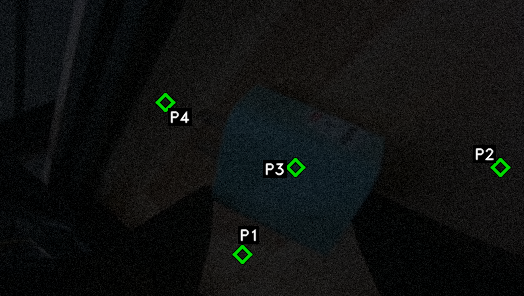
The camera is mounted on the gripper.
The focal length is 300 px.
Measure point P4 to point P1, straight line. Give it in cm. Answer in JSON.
{"answer_cm": 9.0}

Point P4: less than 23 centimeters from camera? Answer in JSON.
{"answer": true}

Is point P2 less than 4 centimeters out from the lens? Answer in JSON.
{"answer": false}

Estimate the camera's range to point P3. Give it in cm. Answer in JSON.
{"answer_cm": 8.5}

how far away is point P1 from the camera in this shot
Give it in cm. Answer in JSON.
{"answer_cm": 16.0}

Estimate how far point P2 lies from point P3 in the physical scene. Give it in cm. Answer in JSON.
{"answer_cm": 6.0}

